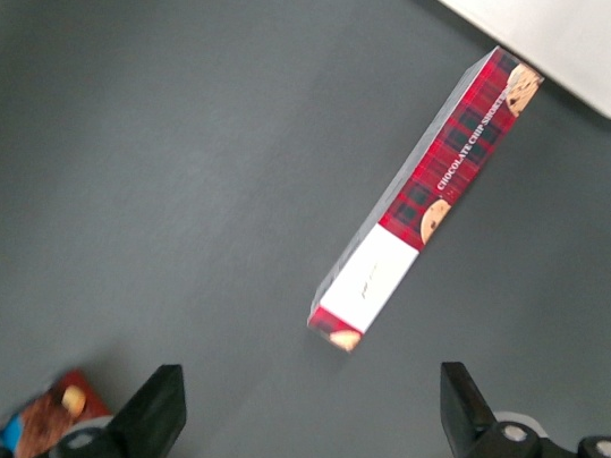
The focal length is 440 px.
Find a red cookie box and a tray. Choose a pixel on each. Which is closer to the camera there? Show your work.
Red cookie box: at (429, 189), depth ≈ 31.1 cm
Tray: at (576, 14), depth ≈ 37.5 cm
Comparison: 31.1 < 37.5
Closer to the camera: red cookie box
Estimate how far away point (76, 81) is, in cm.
38.2
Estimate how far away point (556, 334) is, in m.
0.42
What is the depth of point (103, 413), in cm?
40.6
